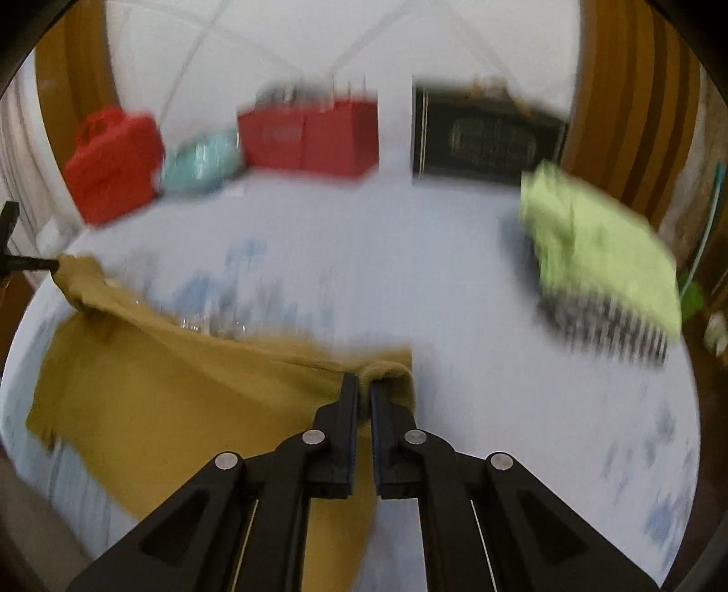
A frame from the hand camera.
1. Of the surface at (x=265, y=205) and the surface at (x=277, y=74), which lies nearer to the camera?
surface at (x=265, y=205)
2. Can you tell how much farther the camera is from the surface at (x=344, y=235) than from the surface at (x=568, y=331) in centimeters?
13.7
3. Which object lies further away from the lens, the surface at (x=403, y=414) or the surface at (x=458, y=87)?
surface at (x=458, y=87)
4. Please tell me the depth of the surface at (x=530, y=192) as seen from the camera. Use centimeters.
26.9
